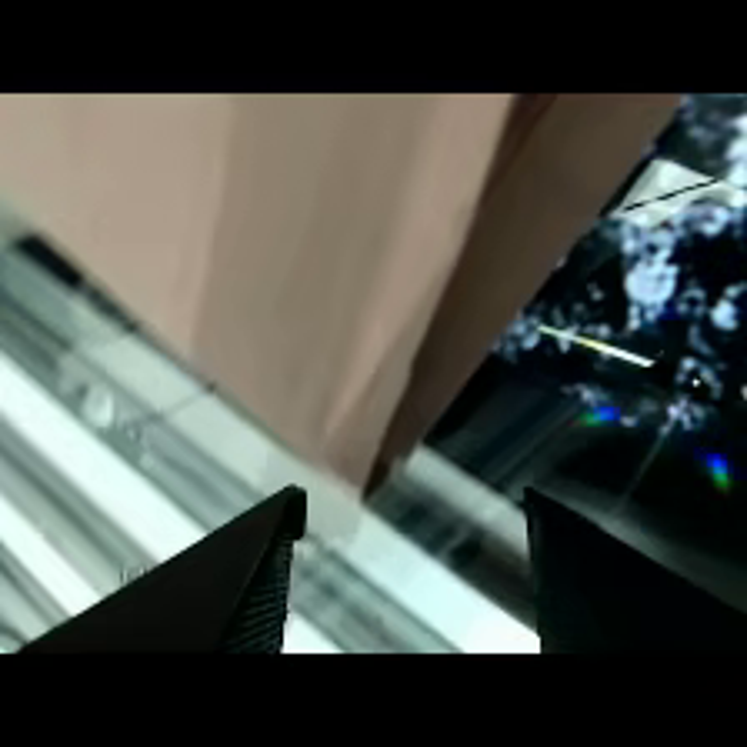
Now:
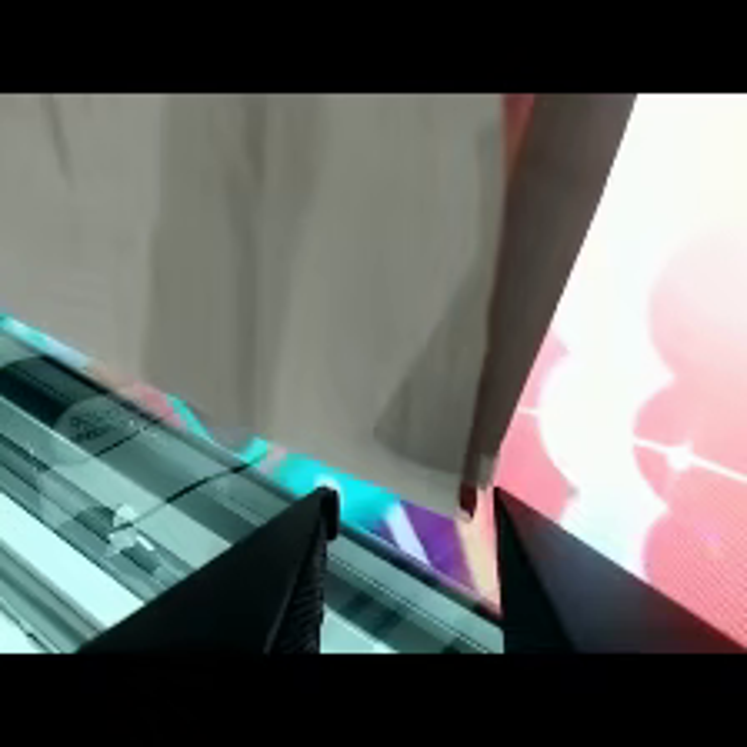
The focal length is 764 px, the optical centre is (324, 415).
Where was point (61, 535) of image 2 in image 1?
[105, 440]
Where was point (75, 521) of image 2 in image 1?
[122, 426]
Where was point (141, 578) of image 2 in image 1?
[197, 498]
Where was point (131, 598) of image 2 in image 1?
[185, 520]
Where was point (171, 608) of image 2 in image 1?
on the gripper
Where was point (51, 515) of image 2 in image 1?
[94, 416]
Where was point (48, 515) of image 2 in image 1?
[90, 416]
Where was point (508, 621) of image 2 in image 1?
on the gripper
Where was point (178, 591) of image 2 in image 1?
on the gripper
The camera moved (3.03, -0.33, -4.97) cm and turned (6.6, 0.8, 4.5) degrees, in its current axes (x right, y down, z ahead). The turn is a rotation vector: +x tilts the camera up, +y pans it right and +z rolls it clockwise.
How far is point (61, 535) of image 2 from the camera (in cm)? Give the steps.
In image 1: (105, 440)
Lens distortion: small
Without the rotation = (105, 440) rotated by (-6.6, -0.8, -4.5) degrees = (97, 547)
Shift in x = 97 - 61 = 36 px
Pixels from centre = 97 - 324 = -227 px
Depth = (focal length * move right - pixels from centre * move ahead) / shift = (764 * 3.03 - (-227) * (-4.97)) / 36 = (2314.92 - 1128.19) / 36 = 1186.73 / 36 = 33.0 cm
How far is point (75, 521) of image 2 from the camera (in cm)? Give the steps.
In image 1: (122, 426)
Lens distortion: small
Without the rotation = (122, 426) rotated by (-6.6, -0.8, -4.5) degrees = (114, 531)
Shift in x = 114 - 75 = 39 px
Pixels from centre = 114 - 324 = -210 px
Depth = (focal length * move right - pixels from centre * move ahead) / shift = (764 * 3.03 - (-210) * (-4.97)) / 39 = (2314.92 - 1043.7) / 39 = 1271.22 / 39 = 32.6 cm
